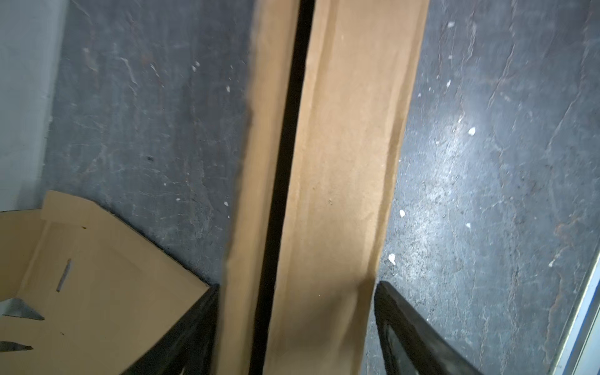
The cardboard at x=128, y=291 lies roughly 33.5 centimetres from the fingertips.
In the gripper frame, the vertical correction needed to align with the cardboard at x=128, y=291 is 18.2 centimetres down.
